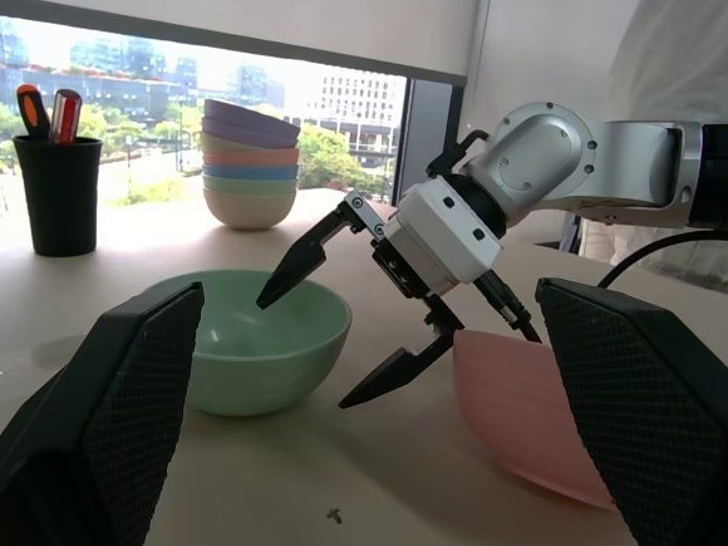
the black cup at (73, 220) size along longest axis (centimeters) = 11.8
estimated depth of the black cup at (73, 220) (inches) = 20.4
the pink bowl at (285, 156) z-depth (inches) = 25.7
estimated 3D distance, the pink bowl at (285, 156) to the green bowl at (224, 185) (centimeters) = 8.9
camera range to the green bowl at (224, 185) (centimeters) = 64.0
